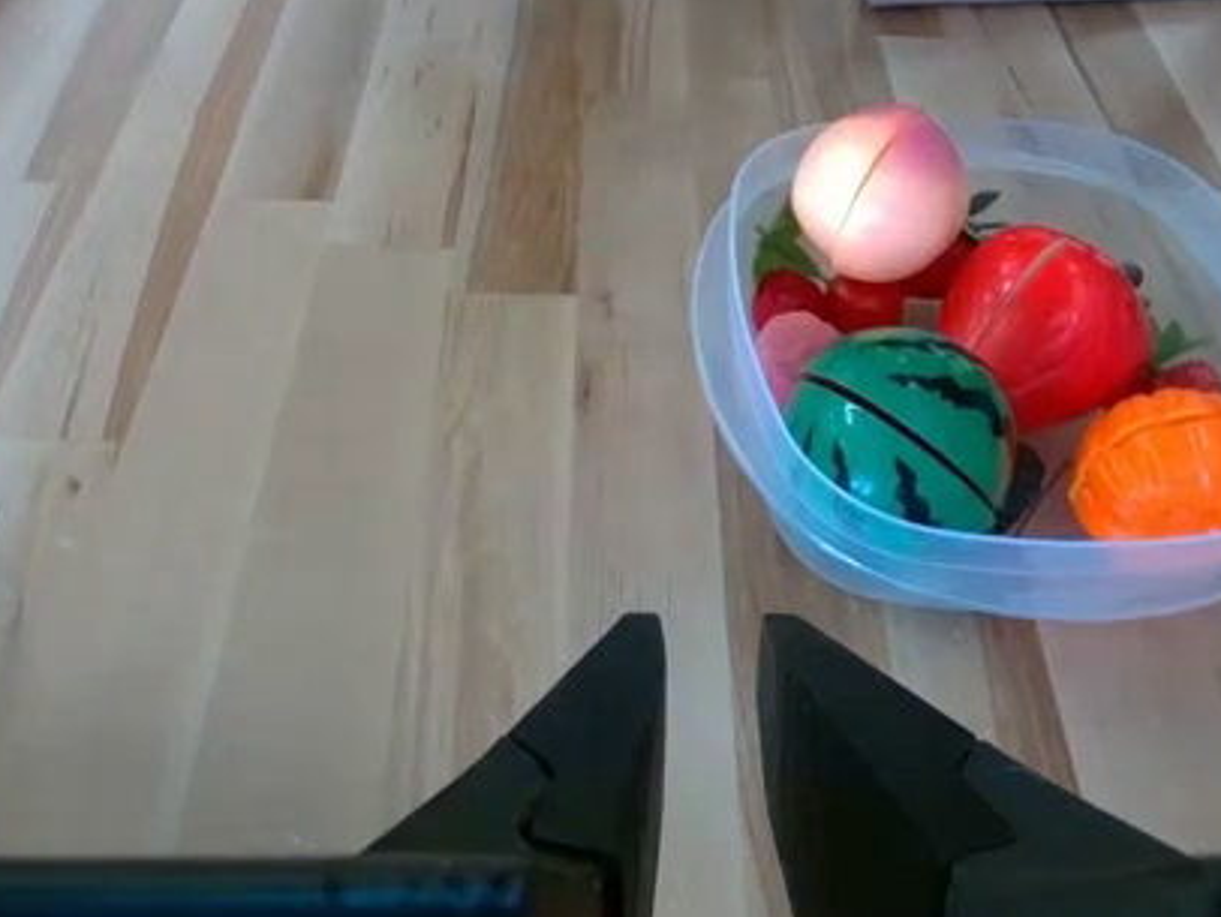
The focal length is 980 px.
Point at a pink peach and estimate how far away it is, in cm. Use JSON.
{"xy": [882, 190], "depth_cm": 28.4}
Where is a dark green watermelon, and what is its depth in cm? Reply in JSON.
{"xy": [903, 422], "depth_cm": 24.0}
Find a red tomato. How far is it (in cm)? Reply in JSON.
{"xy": [1042, 311], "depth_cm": 25.5}
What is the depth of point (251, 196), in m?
0.352
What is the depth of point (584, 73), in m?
0.409
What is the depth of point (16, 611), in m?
0.257
